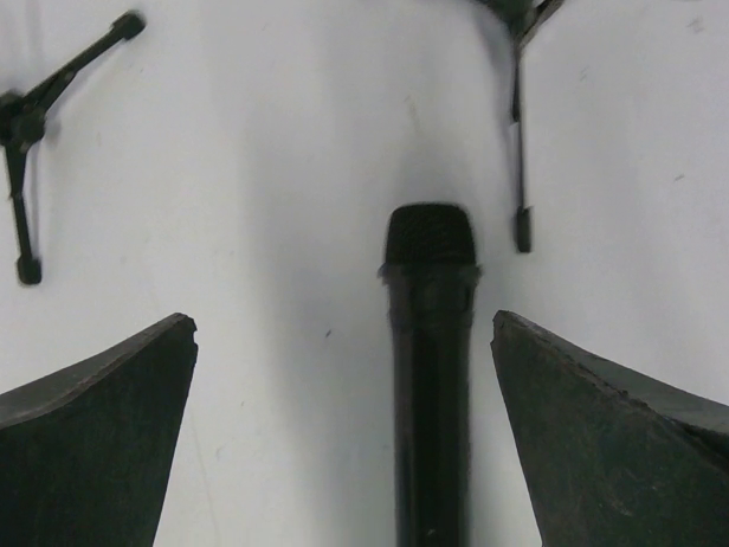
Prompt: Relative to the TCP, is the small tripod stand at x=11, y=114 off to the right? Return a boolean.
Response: false

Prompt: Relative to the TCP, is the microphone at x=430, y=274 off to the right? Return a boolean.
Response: true

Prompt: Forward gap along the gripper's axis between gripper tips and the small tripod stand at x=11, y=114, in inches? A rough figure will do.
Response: 9 in

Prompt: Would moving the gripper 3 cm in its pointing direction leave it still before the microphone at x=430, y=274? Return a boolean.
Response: true

